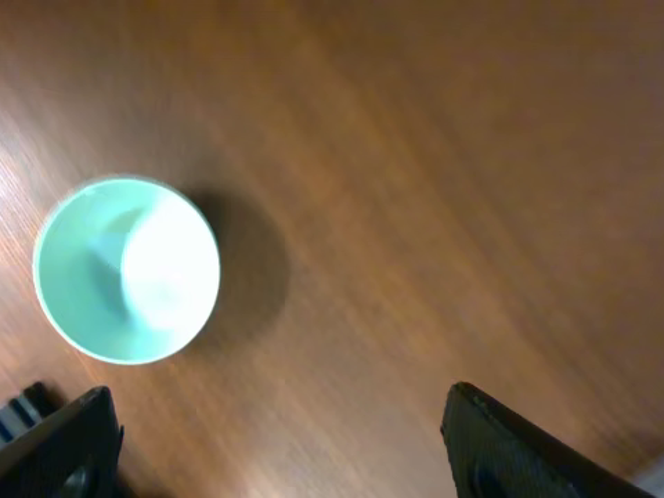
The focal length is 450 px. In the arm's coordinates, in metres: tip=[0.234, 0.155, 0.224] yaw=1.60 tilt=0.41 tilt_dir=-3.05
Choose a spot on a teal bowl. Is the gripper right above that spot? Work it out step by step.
Teal bowl: at (126, 257)
Going straight down, the gripper lands at: (293, 281)
Gap right in the picture ≈ -0.125 m
Gap up in the picture ≈ 0.016 m
Picture right, in the arm's axes = (cos(yaw), sin(yaw)) = (cos(1.60), sin(1.60)) = (-0.029, 1.000)
Picture up, in the arm's axes = (-sin(yaw), cos(yaw)) = (-1.000, -0.029)
Move = gap right × picture right + gap up × picture up = -0.125 × (-0.029, 1.000) + 0.016 × (-1.000, -0.029) = (-0.012, -0.125) m
Target = tip + move = (0.234, 0.155) + (-0.012, -0.125) = (0.222, 0.030) m
Distance to move = √((-0.012)² + (-0.125)²) = 0.126 m
Lined up (within 0.02 m)? 0.126 ≥ 0.02, so no
